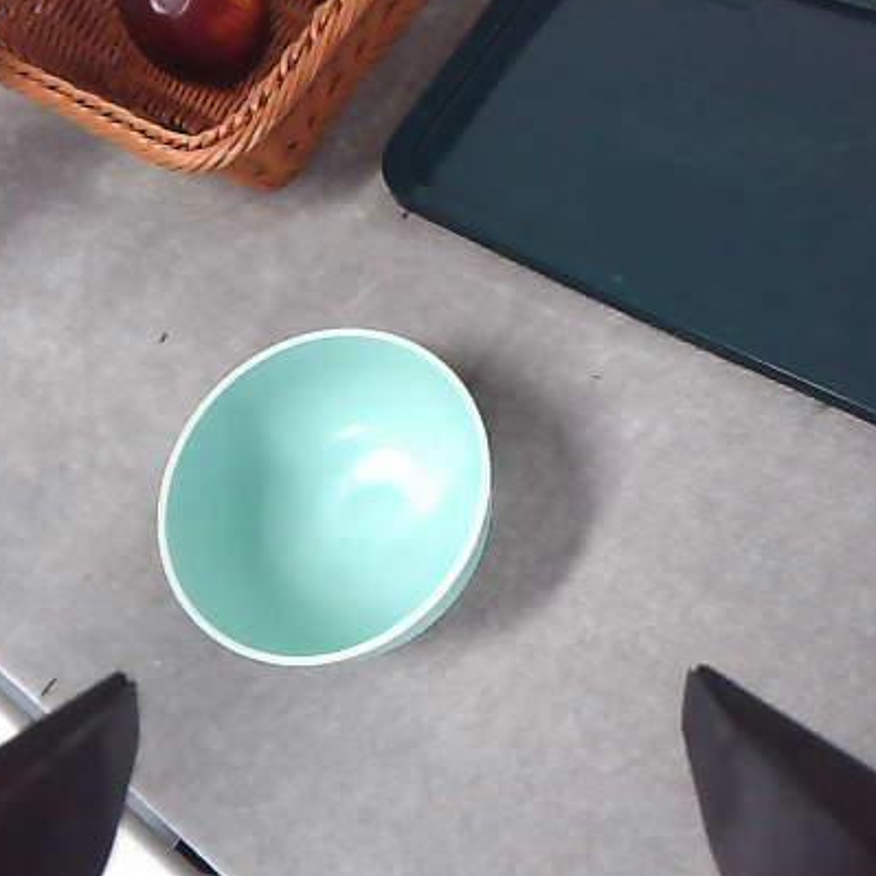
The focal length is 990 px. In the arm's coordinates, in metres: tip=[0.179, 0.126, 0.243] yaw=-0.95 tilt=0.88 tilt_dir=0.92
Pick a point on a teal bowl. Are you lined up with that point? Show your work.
Teal bowl: at (328, 479)
Spot straight below the gripper: (646, 854)
Offset right in the image ≈ -0.107 m
Offset up in the image ≈ 0.137 m
Image right, in the arm's axes = (cos(yaw), sin(yaw)) = (cos(-0.95), sin(-0.95)) = (0.582, -0.813)
Image up, in the arm's axes = (-sin(yaw), cos(yaw)) = (0.813, 0.582)
Move = offset right · image right + offset up · image up = -0.107 · (0.582, -0.813) + 0.137 · (0.813, 0.582) = (0.049, 0.167) m
Target = tip + move = (0.179, 0.126) + (0.049, 0.167) = (0.228, 0.293) m
Distance to move = √(0.049² + 0.167²) = 0.174 m
Lined up (within 0.02 m)? 0.174 ≥ 0.02, so no
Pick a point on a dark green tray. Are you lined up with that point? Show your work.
Dark green tray: at (824, 176)
Spot straight below the gripper: (646, 854)
Offset right in the image ≈ 0.090 m
Offset up in the image ≈ 0.234 m
Image right, in the arm's axes = (cos(yaw), sin(yaw)) = (cos(-0.95), sin(-0.95)) = (0.582, -0.813)
Image up, in the arm's axes = (-sin(yaw), cos(yaw)) = (0.813, 0.582)
Move = offset right · image right + offset up · image up = 0.090 · (0.582, -0.813) + 0.234 · (0.813, 0.582) = (0.243, 0.063) m
Target = tip + move = (0.179, 0.126) + (0.243, 0.063) = (0.422, 0.189) m
Distance to move = √(0.243² + 0.063²) = 0.251 m
Lined up (within 0.02 m)? 0.251 ≥ 0.02, so no
